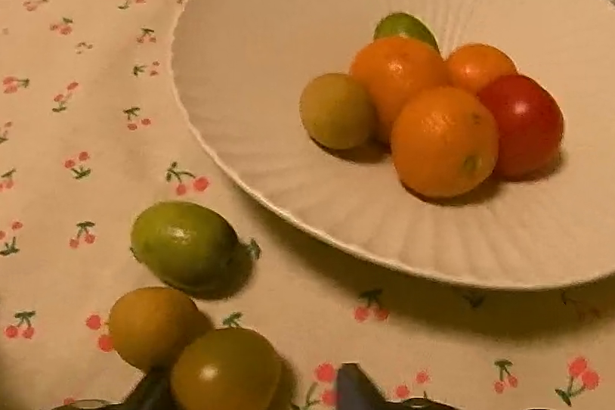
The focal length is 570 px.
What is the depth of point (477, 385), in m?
0.163
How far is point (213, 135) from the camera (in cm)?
17.5
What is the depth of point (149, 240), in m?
0.179
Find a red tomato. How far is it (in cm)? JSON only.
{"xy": [527, 115], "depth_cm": 17.7}
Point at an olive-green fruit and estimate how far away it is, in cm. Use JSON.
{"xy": [225, 377], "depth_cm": 14.8}
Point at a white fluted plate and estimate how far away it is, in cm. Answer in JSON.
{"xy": [284, 12], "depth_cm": 23.6}
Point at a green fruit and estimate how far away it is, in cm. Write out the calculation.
Location: (187, 244)
Edges: (133, 225), (233, 264)
Size in the image = √((233 - 133)² + (264 - 225)²) = 107 px
Actual size ≈ 3.6 cm
Distance from the camera = focal length × actual size / size in the image = 570 × 3.6 / 107 = 19.2 cm
